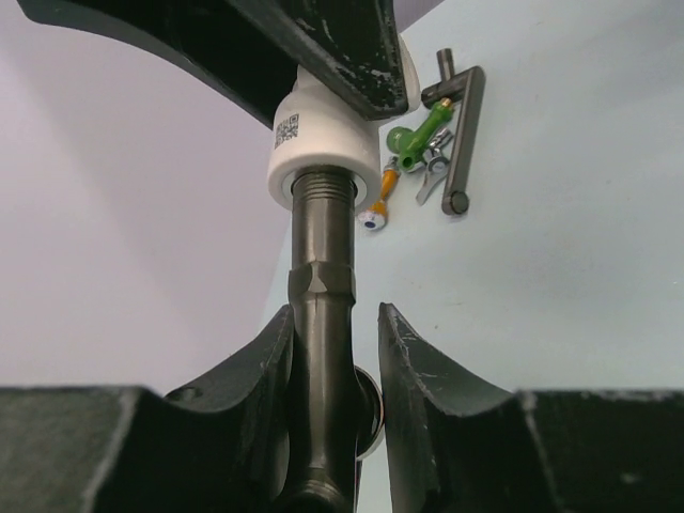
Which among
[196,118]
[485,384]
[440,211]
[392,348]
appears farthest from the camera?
[196,118]

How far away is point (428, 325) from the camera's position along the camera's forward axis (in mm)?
455

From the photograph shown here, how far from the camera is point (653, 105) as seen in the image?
336 millimetres

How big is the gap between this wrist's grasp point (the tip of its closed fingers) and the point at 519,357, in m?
0.266

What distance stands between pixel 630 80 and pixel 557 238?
15.0 cm

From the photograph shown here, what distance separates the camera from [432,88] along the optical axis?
54.5 centimetres

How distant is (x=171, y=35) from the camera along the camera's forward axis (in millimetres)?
148

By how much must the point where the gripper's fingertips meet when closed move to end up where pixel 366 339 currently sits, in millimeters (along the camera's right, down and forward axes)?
(28, 84, 384)

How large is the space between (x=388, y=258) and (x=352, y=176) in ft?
1.379

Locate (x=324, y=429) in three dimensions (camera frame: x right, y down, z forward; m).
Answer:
(-0.005, 0.042, 0.103)

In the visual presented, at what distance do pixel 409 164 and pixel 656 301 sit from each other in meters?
0.320

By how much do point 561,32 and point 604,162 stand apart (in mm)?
179

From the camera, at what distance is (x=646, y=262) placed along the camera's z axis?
0.993 feet

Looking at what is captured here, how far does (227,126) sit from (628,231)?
68.6 centimetres

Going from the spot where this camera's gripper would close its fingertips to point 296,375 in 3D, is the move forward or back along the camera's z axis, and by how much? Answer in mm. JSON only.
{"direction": "back", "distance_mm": 40}

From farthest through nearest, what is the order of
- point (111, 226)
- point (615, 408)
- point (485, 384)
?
point (111, 226), point (485, 384), point (615, 408)

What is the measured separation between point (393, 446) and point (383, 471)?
402mm

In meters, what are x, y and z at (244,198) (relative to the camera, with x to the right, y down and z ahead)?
(-0.195, -0.118, 0.800)

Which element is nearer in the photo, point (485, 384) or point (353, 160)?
point (485, 384)

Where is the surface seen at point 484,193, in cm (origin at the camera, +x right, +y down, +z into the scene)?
(15.1, -7.1, 45.2)

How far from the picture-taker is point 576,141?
1.252ft

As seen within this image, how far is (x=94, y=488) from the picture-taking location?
0.098ft

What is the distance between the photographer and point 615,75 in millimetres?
371

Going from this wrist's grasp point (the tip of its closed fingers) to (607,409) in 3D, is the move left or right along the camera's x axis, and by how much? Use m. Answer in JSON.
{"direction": "right", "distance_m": 0.023}

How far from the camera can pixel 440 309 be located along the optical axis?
0.448m

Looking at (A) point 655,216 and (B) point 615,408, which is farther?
(A) point 655,216

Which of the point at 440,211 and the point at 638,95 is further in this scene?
the point at 440,211
